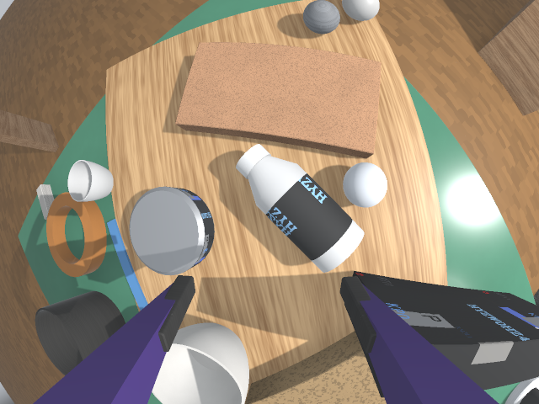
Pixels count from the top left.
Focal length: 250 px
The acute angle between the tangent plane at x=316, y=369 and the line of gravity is 0 deg.
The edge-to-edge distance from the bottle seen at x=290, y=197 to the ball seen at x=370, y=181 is 1 centimeter.
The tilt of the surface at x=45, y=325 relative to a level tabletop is 88 deg.
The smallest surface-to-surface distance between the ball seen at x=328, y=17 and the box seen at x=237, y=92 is 3 centimeters.
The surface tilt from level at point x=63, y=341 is 88 deg.
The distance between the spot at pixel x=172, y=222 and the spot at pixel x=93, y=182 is 11 centimeters.
